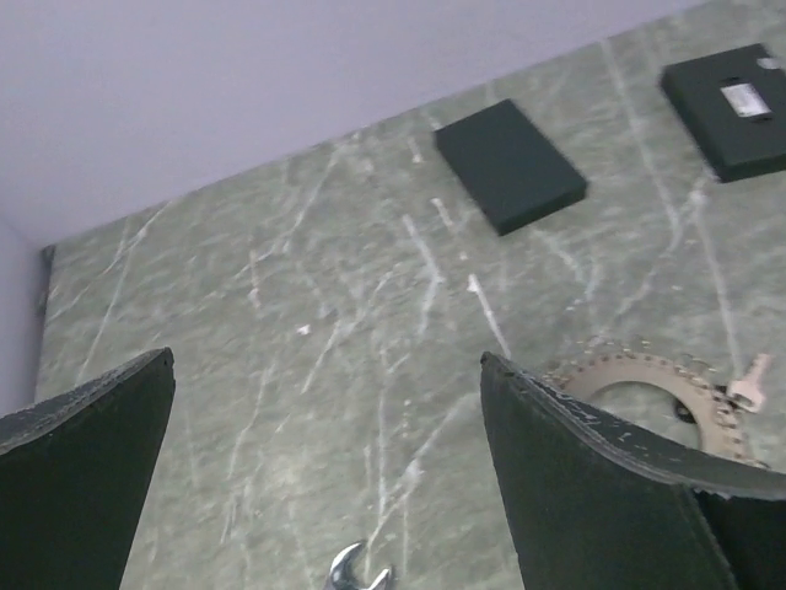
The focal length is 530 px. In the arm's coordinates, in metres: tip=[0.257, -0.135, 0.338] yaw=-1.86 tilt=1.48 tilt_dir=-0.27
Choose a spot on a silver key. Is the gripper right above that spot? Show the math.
Silver key: pixel (748, 381)
Going straight down, the gripper lands at: (434, 548)
Gap right in the picture ≈ 0.258 m
Gap up in the picture ≈ 0.113 m
Picture right, in the arm's axes = (cos(yaw), sin(yaw)) = (cos(-1.86), sin(-1.86)) = (-0.285, -0.958)
Picture up, in the arm's axes = (-sin(yaw), cos(yaw)) = (0.958, -0.285)
Move = gap right × picture right + gap up × picture up = 0.258 × (-0.285, -0.958) + 0.113 × (0.958, -0.285) = (0.035, -0.279) m
New position = tip + move = (0.257, -0.135) + (0.035, -0.279) = (0.292, -0.414) m
Length of the move = √(0.035² + (-0.279)²) = 0.281 m
Lined up (within 0.02 m)? 0.281 ≥ 0.02, so no
